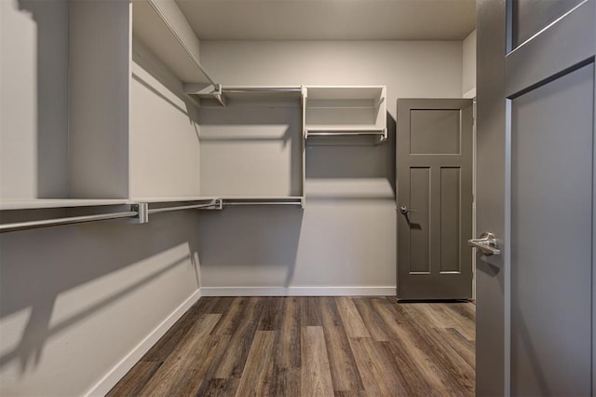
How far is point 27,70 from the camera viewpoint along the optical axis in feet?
3.47

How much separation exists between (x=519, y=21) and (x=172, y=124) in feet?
7.22

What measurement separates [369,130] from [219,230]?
180cm

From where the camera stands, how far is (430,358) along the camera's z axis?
179 cm

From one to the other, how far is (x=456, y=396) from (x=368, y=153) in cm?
204

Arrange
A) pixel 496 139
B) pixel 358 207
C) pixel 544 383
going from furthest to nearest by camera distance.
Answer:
1. pixel 358 207
2. pixel 496 139
3. pixel 544 383

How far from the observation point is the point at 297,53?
110 inches

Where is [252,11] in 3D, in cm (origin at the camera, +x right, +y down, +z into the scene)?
(-39, -161, 236)

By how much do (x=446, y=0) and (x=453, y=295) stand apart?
262cm

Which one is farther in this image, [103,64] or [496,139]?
[103,64]

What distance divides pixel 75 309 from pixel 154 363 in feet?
2.29

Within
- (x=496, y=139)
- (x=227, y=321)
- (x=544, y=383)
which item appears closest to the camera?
(x=544, y=383)

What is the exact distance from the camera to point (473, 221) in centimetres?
266

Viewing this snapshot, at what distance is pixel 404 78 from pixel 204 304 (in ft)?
9.91

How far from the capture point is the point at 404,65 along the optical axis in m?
2.83

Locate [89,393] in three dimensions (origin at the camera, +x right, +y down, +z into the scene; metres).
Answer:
(-1.04, 0.97, 1.37)

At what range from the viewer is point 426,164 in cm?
266

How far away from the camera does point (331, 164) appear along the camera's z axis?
2.83 m

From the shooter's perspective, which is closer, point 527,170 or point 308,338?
point 527,170

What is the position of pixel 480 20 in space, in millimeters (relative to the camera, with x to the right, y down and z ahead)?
(625, -612, 940)

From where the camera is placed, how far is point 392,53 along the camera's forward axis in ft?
9.28

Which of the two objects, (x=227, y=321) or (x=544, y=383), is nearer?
(x=544, y=383)

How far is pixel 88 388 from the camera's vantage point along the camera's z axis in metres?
1.37
